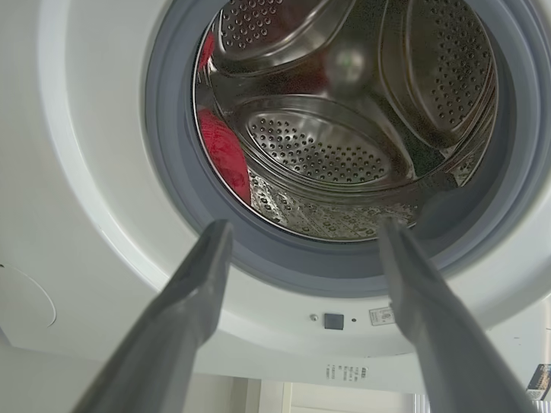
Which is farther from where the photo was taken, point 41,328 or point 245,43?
point 245,43

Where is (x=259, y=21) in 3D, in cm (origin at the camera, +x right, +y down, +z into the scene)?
(-2.8, -31.8, 64.9)

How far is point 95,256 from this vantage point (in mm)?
419

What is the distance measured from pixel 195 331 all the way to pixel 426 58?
25.53 inches

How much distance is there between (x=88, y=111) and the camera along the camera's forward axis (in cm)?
35.6

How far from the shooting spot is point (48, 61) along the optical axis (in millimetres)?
324

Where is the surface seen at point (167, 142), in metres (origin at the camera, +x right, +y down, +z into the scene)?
(-0.099, -0.058, 0.355)

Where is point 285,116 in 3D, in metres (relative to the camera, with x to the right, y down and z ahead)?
(0.020, -0.172, 0.724)

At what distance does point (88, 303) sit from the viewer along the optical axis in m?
0.47

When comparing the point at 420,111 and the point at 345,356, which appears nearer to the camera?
the point at 345,356

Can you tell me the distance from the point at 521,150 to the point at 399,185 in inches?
17.68

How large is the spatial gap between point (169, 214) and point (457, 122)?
0.52 m

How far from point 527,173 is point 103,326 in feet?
1.63

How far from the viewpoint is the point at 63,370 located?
0.69 m

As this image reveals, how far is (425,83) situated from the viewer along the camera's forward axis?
0.62 m

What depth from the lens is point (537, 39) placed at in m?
0.25

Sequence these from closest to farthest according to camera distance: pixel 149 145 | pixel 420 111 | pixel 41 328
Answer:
pixel 149 145 < pixel 41 328 < pixel 420 111

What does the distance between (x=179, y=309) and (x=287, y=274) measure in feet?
1.07

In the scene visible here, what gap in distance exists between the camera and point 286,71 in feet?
2.23

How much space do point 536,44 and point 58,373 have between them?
2.686 ft

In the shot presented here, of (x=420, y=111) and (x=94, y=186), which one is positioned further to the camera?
(x=420, y=111)

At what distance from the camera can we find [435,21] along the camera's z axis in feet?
1.90

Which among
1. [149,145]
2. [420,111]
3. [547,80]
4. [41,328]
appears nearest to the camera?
[547,80]
